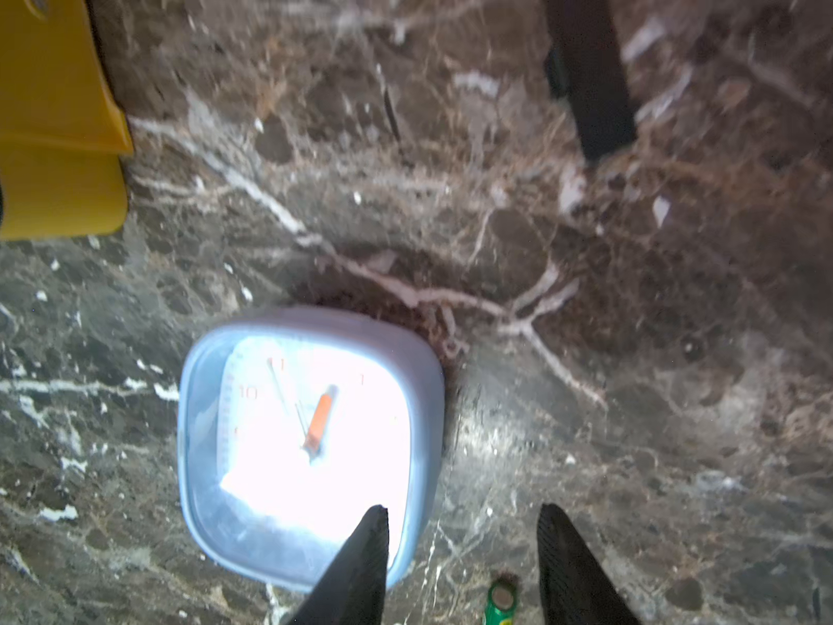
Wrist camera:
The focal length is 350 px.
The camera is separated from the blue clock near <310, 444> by 13 cm.
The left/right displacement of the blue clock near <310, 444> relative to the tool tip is 5 cm to the left.
